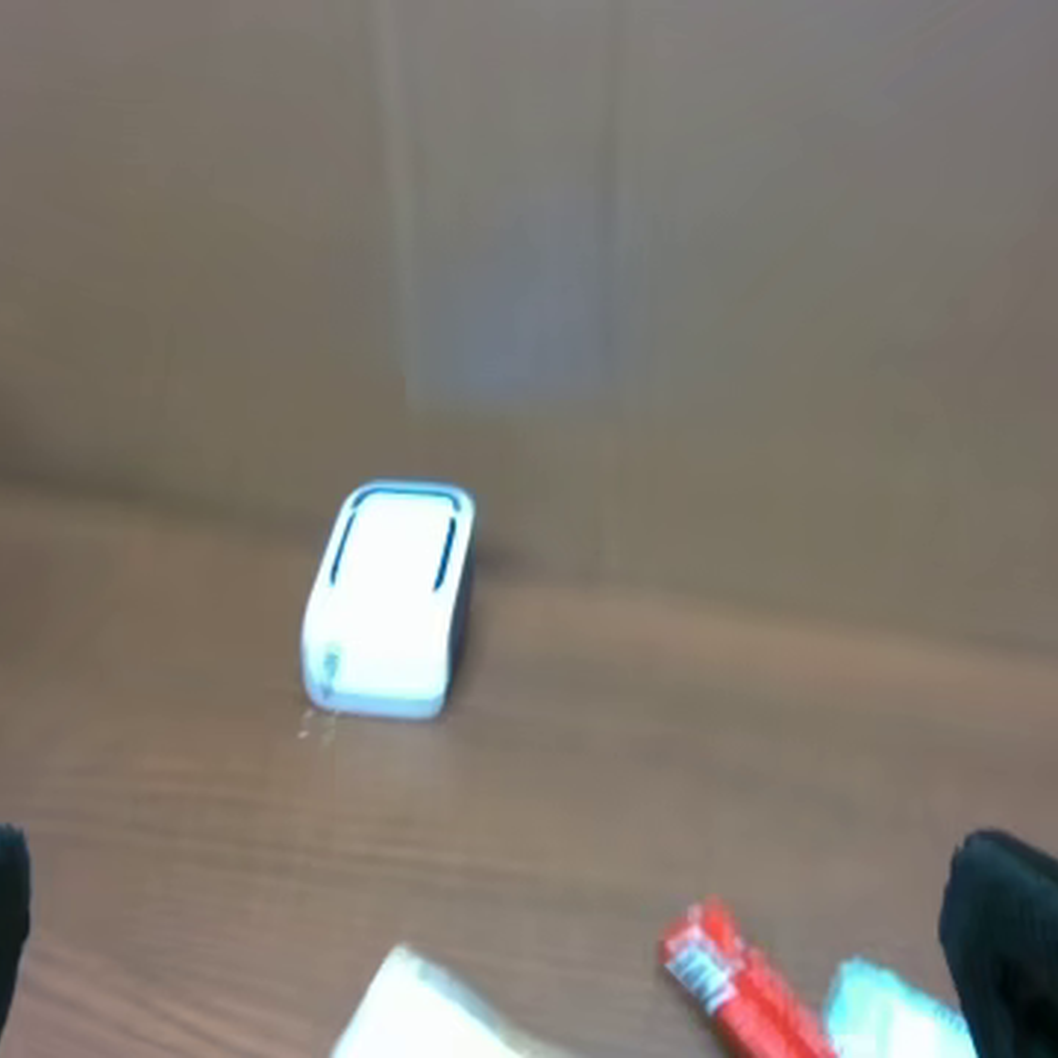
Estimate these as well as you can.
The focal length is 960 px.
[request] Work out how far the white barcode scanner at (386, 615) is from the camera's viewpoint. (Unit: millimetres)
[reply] 571
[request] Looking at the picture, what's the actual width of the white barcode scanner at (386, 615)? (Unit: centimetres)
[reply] 9.5
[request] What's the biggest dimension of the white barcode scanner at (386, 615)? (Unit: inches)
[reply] 6.2
